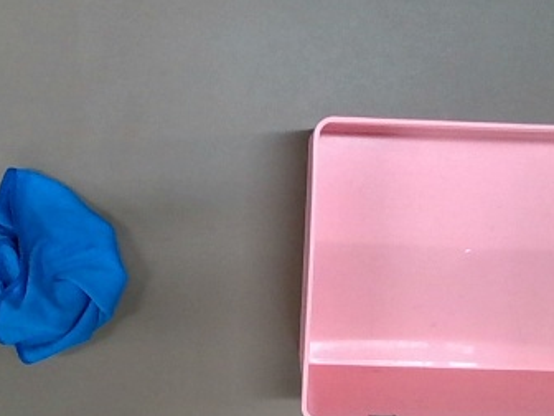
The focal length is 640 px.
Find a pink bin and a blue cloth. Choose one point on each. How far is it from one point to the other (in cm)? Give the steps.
Pink bin: at (508, 276), depth: about 59.0 cm
Blue cloth: at (50, 264), depth: about 57.2 cm
Difference across the image: about 42.0 cm
Depth difference = 59.0 - 57.2 = 1.8 cm
Straight-line distance = sqrt(difference across the image^2 + depth difference^2) = sqrt(42.0^2 + 1.8^2) = 42.0 cm
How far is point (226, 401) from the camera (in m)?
0.615
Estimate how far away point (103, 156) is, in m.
0.589
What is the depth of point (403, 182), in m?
0.581
